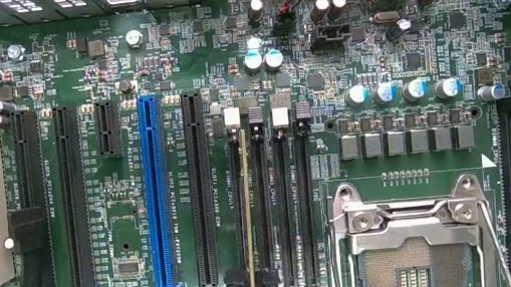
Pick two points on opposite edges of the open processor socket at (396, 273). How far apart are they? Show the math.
True size ~ 7.5 cm
Opposite edges: (336, 278), (497, 267)
Size in pixels = sqrt((497 - 336)**2 + (278 - 267)**2) = 161 px
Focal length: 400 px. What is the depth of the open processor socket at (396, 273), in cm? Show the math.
Distance = focal length * true size / size in pixels = 400 * 7.5 / 161 = 18.6 cm
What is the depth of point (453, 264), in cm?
18.2
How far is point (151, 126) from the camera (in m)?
0.181
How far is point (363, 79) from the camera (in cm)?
18.3
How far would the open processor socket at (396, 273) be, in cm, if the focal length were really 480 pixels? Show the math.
Distance = focal length * true size / size in pixels = 480 * 7.5 / 161 = 22.4 cm
